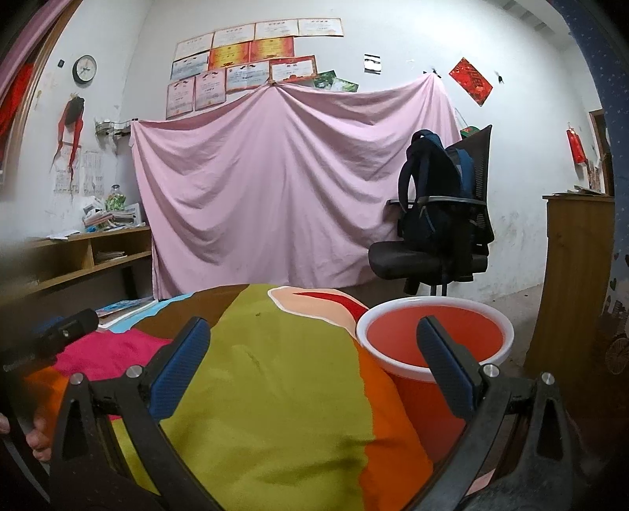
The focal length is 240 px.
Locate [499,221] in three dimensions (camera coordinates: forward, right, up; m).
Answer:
(1.253, 1.273, 0.196)

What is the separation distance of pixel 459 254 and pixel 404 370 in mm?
531

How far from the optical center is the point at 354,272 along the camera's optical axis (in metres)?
1.239

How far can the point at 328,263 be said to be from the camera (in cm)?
123.2

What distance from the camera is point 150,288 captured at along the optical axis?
1.259m

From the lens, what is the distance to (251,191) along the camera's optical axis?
118.1 centimetres

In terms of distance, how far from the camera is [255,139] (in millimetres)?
1151

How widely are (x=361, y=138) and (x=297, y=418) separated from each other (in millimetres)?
1244

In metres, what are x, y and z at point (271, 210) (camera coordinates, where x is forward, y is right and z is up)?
(1.205, -0.195, 0.203)

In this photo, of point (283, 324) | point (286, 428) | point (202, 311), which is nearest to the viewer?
point (286, 428)

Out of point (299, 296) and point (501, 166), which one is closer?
point (299, 296)

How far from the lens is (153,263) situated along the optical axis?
3.598 feet

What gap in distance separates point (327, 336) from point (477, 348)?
0.308m

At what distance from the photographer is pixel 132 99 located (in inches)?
42.75

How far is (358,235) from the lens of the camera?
1212 mm

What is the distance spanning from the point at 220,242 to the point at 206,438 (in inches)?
45.06

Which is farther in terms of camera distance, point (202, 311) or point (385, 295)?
point (385, 295)
